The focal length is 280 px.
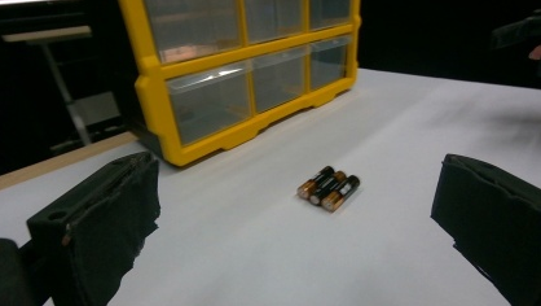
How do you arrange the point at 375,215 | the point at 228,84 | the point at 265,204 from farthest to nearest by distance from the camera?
the point at 228,84, the point at 265,204, the point at 375,215

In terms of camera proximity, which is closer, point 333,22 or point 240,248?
point 240,248

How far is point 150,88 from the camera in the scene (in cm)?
27.9

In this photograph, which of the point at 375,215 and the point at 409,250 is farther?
the point at 375,215

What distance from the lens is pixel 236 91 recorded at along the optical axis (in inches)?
14.36

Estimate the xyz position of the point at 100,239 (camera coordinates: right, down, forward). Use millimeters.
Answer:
(-39, 20, 64)

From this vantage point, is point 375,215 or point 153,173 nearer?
point 153,173

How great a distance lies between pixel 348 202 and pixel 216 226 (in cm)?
12.5

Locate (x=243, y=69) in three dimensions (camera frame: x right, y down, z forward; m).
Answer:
(-0.033, -0.105, 0.352)

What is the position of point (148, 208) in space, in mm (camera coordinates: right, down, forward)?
(-37, 17, 84)

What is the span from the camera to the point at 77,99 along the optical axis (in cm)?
148.6

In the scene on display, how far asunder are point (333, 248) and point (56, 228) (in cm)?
20.0

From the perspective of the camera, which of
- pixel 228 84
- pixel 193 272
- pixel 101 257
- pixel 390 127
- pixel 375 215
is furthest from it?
pixel 390 127

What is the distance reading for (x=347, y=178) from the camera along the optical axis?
279 mm

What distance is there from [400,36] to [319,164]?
1.759 feet

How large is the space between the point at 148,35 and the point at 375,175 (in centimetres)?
27.1

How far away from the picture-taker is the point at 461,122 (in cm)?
39.8

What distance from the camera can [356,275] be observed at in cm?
20.0

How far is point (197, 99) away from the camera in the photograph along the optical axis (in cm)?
32.8

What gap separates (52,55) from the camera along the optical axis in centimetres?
134.0

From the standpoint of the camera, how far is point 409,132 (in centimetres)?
38.1

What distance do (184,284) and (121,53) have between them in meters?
0.245

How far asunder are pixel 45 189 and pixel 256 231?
26.0cm
